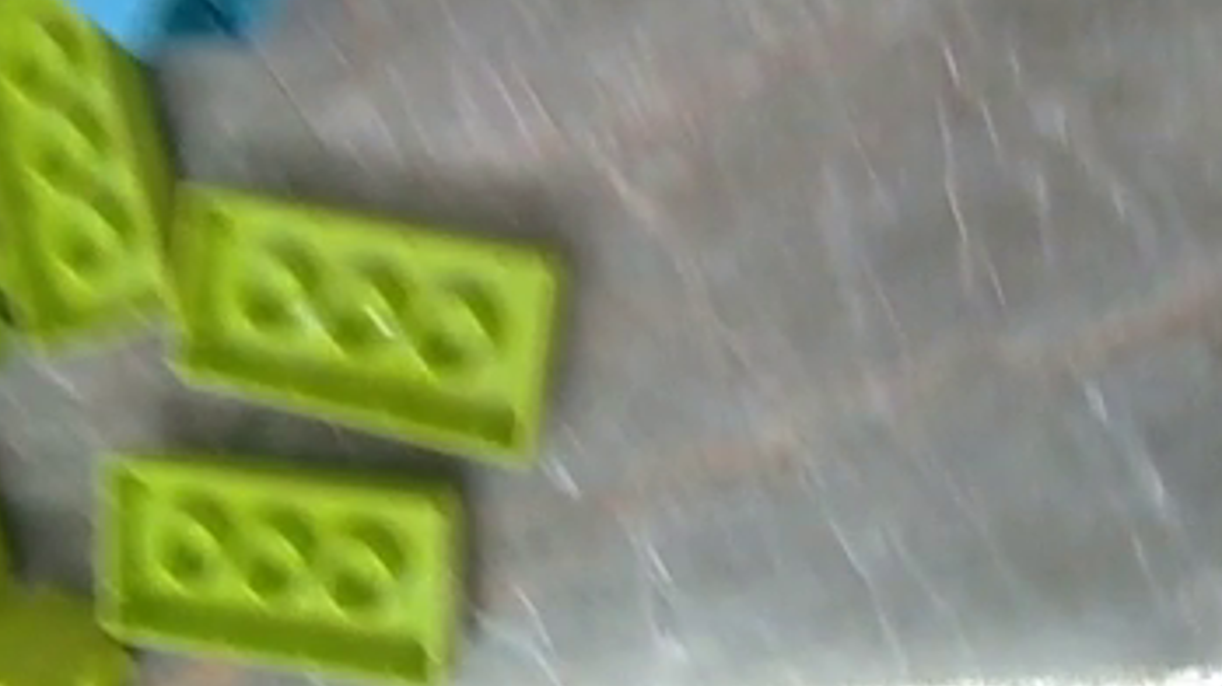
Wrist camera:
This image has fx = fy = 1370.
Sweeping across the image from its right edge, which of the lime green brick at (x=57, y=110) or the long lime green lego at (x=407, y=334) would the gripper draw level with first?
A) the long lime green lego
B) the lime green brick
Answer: A) the long lime green lego
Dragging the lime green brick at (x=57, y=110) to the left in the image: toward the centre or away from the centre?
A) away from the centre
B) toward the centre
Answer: A) away from the centre
